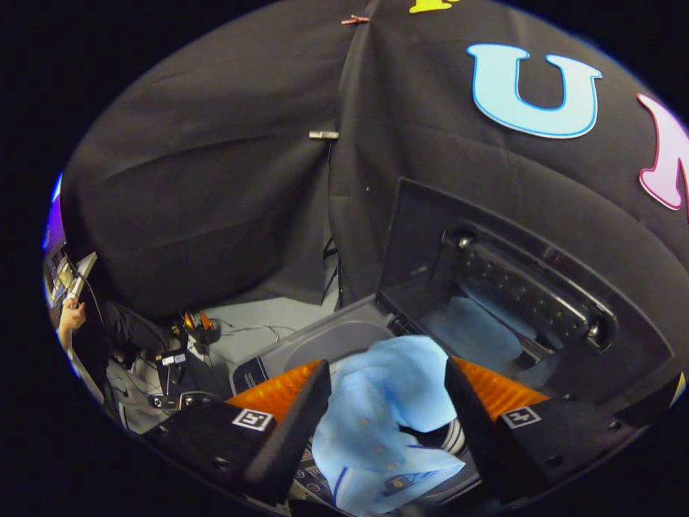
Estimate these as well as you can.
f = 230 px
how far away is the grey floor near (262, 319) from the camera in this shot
about 1168 millimetres
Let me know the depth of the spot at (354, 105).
about 664 millimetres
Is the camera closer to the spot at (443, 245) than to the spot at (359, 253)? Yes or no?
yes
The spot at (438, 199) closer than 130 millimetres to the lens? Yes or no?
no
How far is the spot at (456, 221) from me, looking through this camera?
about 221 millimetres
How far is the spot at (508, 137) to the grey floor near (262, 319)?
about 1318 millimetres
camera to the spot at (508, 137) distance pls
about 350 millimetres
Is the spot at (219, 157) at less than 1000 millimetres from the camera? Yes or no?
yes
